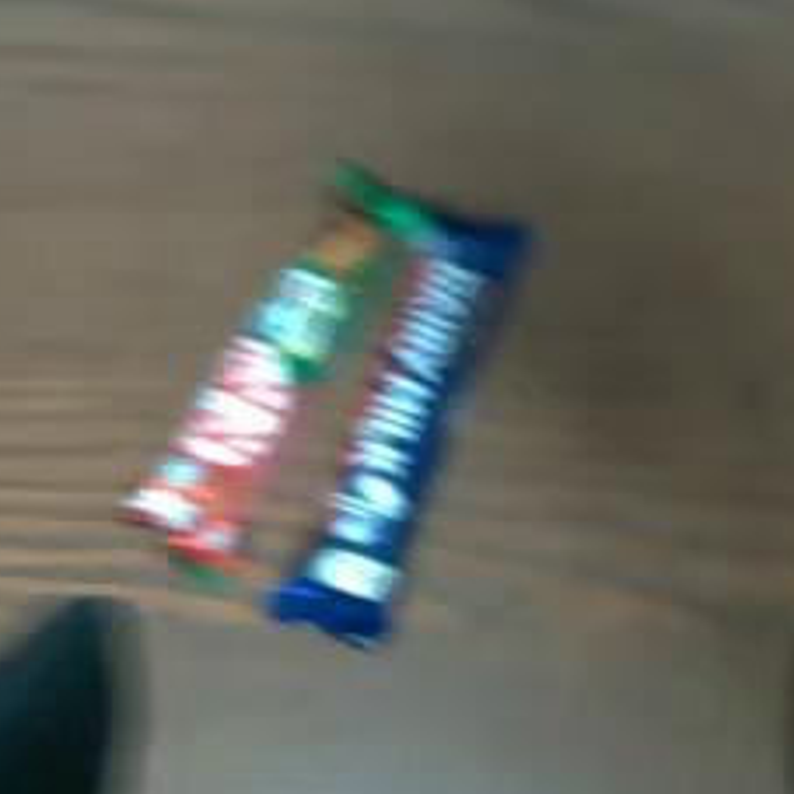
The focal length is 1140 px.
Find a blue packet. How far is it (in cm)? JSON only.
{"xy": [334, 592], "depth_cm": 34.0}
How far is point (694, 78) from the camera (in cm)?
42.7
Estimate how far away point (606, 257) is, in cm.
40.0
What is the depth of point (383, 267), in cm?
38.4
